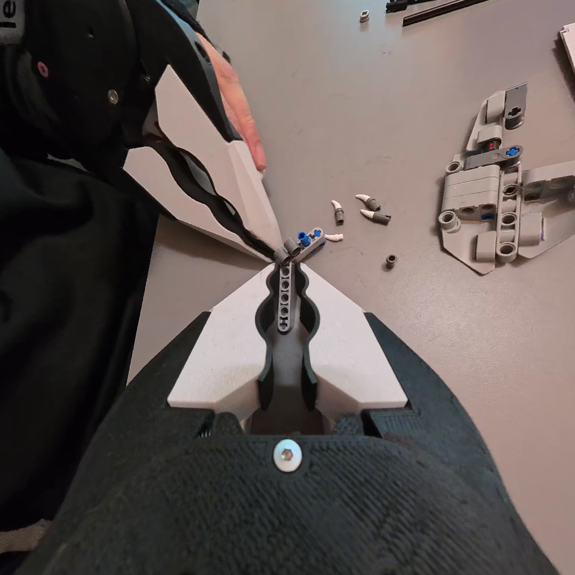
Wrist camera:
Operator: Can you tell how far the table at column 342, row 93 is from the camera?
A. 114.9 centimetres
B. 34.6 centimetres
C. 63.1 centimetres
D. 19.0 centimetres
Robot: D. 19.0 centimetres
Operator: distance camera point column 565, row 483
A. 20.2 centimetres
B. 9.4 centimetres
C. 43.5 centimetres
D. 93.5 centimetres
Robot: B. 9.4 centimetres
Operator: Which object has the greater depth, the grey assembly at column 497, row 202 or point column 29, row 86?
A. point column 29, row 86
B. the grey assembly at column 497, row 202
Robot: A. point column 29, row 86
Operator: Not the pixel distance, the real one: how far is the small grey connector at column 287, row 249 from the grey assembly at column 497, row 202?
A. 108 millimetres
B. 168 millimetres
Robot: A. 108 millimetres
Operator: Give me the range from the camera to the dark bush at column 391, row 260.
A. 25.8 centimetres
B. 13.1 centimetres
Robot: B. 13.1 centimetres
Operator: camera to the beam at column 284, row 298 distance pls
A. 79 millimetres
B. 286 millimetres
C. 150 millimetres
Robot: C. 150 millimetres
